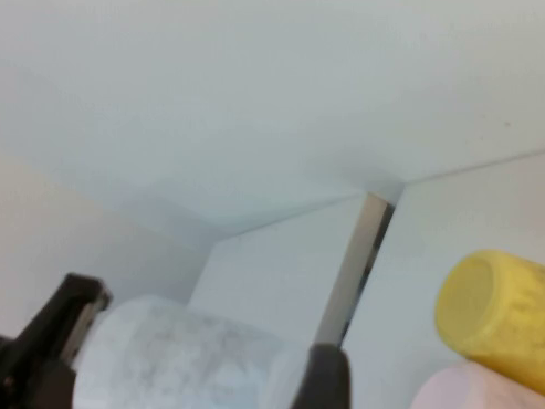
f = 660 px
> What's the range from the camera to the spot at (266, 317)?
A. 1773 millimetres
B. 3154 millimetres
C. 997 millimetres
C. 997 millimetres
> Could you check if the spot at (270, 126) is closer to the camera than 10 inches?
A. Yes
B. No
B. No
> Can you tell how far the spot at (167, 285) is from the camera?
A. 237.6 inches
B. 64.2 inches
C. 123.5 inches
B. 64.2 inches
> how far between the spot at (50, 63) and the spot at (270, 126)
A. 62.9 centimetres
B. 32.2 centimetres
B. 32.2 centimetres
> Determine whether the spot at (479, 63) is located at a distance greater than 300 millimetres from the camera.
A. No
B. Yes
B. Yes
